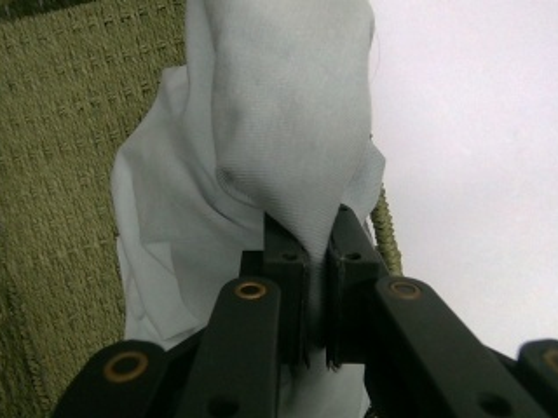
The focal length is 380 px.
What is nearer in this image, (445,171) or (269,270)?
(269,270)

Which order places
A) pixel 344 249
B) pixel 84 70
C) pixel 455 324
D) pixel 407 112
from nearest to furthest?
1. pixel 455 324
2. pixel 344 249
3. pixel 84 70
4. pixel 407 112

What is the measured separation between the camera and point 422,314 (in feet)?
0.218

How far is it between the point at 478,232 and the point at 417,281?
0.264 meters

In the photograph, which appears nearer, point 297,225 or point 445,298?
point 297,225

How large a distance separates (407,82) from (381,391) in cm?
27.0

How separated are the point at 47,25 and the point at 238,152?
0.842 feet

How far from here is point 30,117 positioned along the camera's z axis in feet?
0.870

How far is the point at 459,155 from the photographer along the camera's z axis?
301mm

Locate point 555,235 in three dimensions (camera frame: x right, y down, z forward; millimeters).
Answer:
(224, 22, 312)

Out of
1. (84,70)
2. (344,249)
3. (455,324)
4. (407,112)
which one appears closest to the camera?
(455,324)

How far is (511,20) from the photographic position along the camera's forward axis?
0.298m

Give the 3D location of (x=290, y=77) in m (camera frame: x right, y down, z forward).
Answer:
(0.003, -0.034, 0.098)

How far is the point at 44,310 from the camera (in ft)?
0.898

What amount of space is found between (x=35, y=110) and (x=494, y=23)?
35.1cm

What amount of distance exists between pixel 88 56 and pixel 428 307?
28.6 cm

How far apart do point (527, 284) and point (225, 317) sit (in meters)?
0.328

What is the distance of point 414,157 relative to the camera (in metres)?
0.298

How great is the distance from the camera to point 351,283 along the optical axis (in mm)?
80

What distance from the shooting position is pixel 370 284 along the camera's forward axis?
3.14 inches

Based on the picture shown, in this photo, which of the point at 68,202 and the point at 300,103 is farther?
the point at 68,202

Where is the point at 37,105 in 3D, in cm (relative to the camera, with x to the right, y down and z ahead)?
(-17.4, -7.5, 26.5)

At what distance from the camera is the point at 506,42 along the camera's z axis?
11.77 inches
